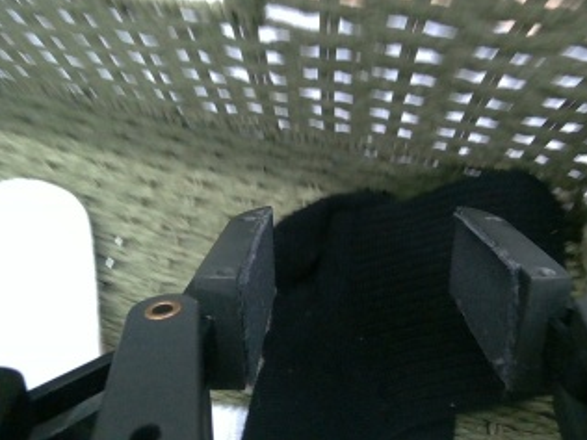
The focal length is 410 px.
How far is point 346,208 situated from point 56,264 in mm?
111

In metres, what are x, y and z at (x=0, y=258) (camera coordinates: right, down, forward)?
(-0.109, 0.015, 0.162)

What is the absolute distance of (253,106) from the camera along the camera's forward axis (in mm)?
176

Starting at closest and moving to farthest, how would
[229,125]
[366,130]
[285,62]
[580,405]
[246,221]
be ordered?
[580,405] < [246,221] < [285,62] < [366,130] < [229,125]

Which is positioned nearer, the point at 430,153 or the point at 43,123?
the point at 430,153

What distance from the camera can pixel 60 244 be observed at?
0.535 ft

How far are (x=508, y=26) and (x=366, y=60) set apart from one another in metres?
0.045

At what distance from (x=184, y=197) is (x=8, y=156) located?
0.285ft

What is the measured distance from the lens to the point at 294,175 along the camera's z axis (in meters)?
0.181

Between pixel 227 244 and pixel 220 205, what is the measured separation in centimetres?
9.4

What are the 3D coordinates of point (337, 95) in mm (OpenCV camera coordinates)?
(17, -48, 155)

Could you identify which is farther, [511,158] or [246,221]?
[511,158]

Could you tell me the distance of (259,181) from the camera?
0.596 ft

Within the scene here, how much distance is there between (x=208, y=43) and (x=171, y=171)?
62 mm

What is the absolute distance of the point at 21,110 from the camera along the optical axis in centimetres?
20.7

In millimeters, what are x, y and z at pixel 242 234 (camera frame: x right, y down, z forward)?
(-11, 3, 91)

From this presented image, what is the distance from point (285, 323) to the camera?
13.3 cm

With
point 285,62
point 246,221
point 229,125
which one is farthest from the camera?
point 229,125

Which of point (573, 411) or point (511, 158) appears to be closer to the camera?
point (573, 411)

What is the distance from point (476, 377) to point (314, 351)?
0.155ft

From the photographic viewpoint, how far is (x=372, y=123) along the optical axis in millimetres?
165

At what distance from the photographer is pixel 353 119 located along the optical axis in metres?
0.167

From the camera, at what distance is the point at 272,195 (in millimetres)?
178
